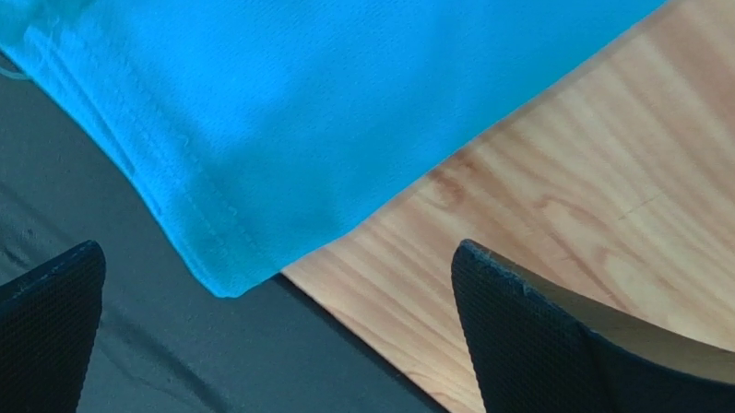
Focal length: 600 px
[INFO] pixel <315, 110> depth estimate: 17 centimeters
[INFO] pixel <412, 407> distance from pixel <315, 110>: 11 centimeters
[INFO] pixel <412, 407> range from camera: 21 centimeters
